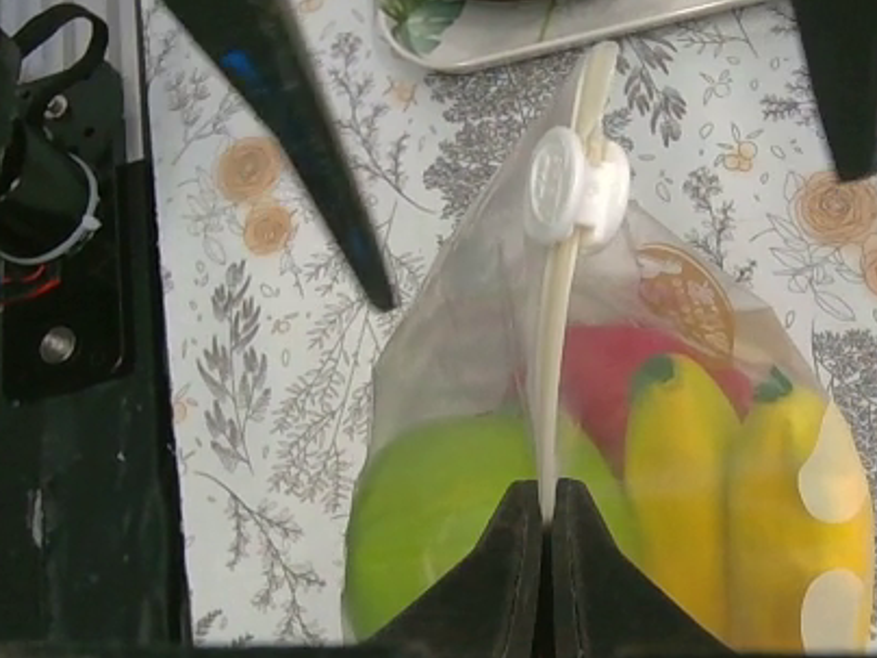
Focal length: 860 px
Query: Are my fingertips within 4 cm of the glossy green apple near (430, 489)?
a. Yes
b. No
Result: b
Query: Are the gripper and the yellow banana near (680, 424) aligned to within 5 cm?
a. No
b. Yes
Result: b
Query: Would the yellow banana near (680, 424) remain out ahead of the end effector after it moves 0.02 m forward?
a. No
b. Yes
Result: b
